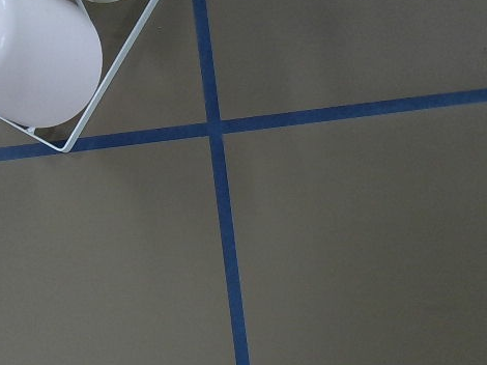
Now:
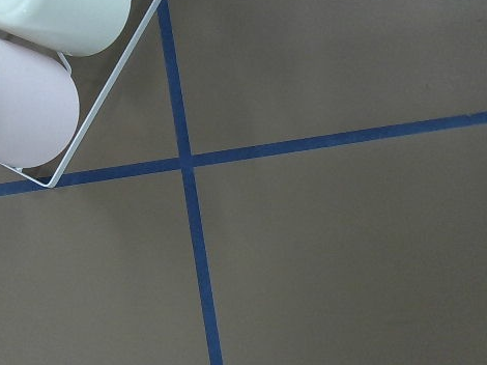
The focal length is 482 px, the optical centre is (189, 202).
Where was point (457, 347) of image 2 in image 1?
out of view
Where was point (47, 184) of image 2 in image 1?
[61, 148]
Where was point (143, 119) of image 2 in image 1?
[168, 79]
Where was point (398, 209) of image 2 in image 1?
[445, 187]
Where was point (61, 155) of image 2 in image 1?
[78, 116]
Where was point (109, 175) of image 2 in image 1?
[129, 140]
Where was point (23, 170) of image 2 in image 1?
[36, 131]
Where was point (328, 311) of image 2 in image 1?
[364, 295]
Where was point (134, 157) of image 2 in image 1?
[157, 121]
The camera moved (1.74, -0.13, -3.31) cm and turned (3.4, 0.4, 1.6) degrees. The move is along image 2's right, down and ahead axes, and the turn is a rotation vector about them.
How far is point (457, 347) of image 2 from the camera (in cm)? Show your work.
In image 1: out of view, so can't triangulate
Estimated depth ≈ 38.6 cm
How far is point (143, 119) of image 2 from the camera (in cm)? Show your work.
In image 1: (168, 79)
Lens distortion: small
Corrected for the turn = (168, 79) rotated by (-3.4, -0.4, -1.6) degrees = (162, 110)
Shift in x = 162 - 143 = 19 px
Pixels from centre = 162 - 189 = -27 px
Depth = (focal length · move right - pixels from centre · move ahead) / shift = (482 · 1.74 - (-27) · (-3.31)) / 19 = (838.68 - 89.37) / 19 = 749.31 / 19 = 39.4 cm
